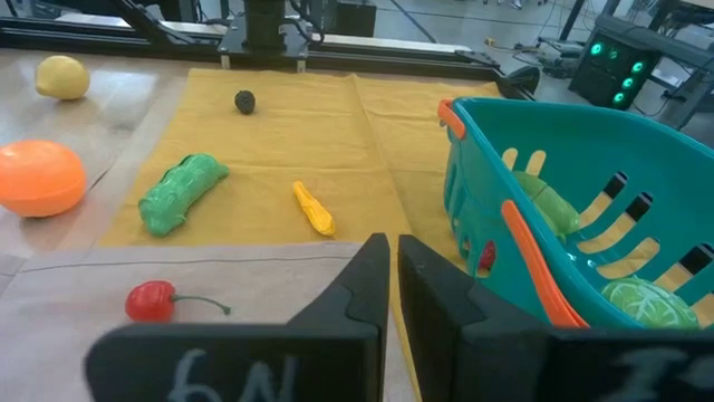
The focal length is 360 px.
fingertips to the green fruit near column 648, row 302	200 millimeters
Image up/down needed from the tool axis for the small red toy berry near column 152, row 297	Down
the small red toy berry near column 152, row 297 L/R of the jaws	Left
